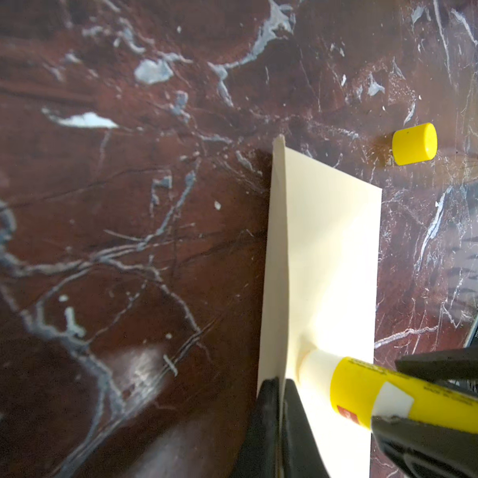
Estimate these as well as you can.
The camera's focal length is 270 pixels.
I need to line up with the yellow cap. How far sideways? Answer in a sentence.
The arm's lateral step to align the jaws with the yellow cap is 4.0 in to the right.
Determine whether the glue stick is positioned to the right of the gripper in the frame.
Yep
Along the tool's pointing axis, how far past the tip is the yellow cap? Answer in a sentence.
Along the gripper's pointing direction, the yellow cap lies ahead of the fingertips by 5.7 in.
